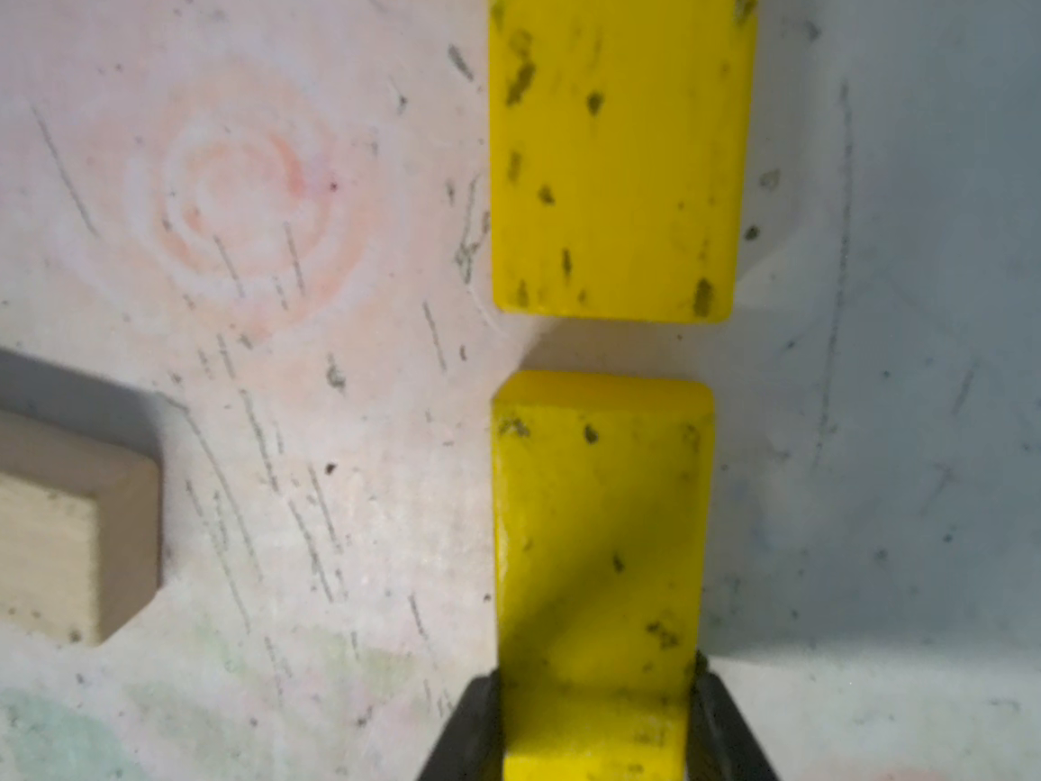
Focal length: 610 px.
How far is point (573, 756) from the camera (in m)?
0.089
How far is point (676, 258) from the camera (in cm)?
7.1
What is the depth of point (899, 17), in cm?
7.3
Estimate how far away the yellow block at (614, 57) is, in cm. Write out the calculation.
True size: about 2.8 cm
Edge pixels: (490, 57), (752, 57)
Size in pixels = 752 - 490 = 262 px
Distance from the camera = focal length * true size / size in pixels = 610 * 2.8 / 262 = 6.5 cm
